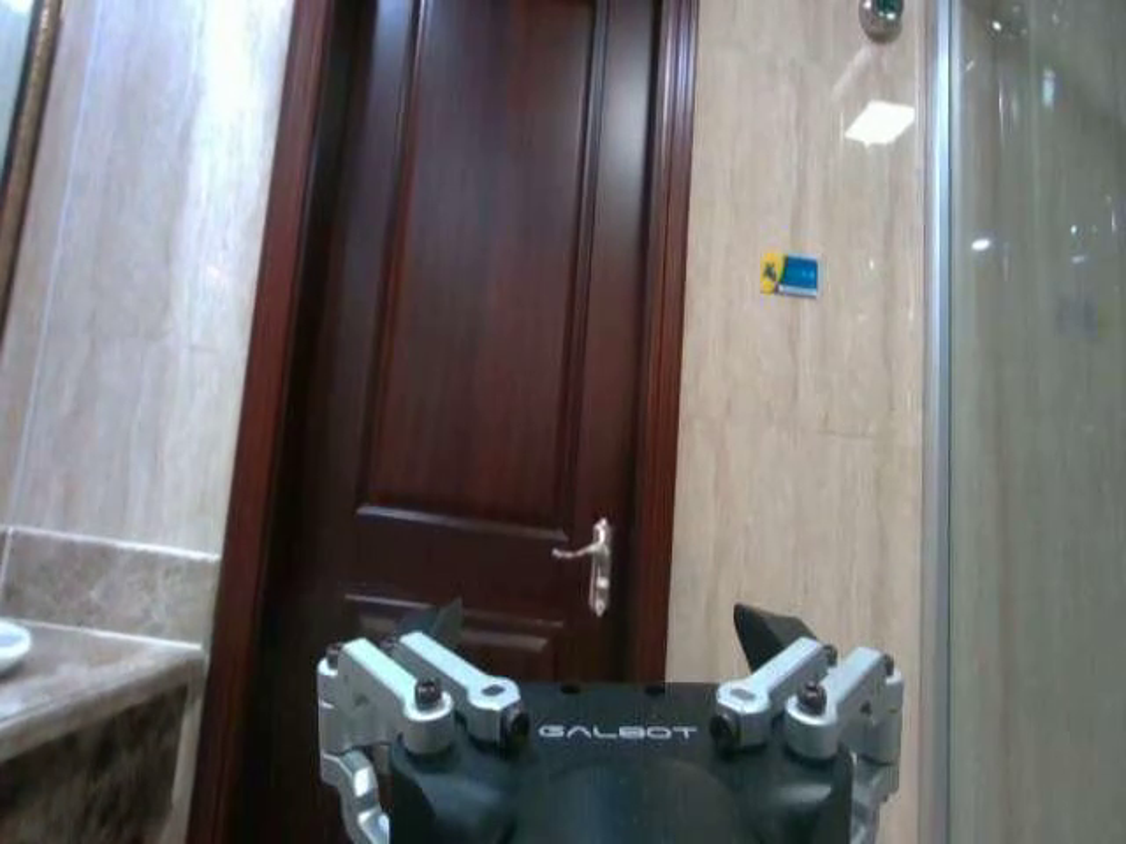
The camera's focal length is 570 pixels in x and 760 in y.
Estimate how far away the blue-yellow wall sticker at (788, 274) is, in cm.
116.9
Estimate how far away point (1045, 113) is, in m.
1.11
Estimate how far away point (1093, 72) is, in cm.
110.4
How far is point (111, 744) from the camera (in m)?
0.78
